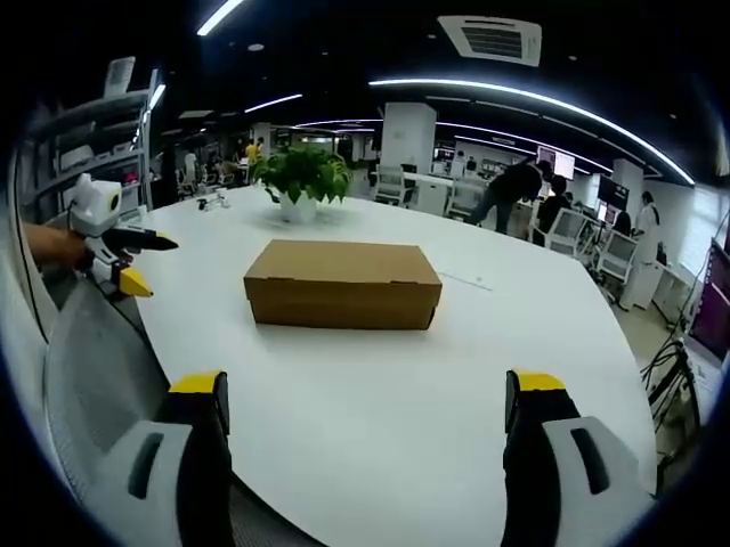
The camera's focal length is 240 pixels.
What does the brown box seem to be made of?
Cardboard
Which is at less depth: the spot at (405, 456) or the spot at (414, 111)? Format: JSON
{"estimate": "spot at (405, 456)"}
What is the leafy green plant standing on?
The white table
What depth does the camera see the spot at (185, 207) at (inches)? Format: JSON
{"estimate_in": 45.2}
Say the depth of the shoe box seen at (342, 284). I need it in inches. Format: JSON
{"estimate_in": 13.3}
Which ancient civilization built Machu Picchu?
The Inca
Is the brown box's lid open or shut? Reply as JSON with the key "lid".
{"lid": "shut"}
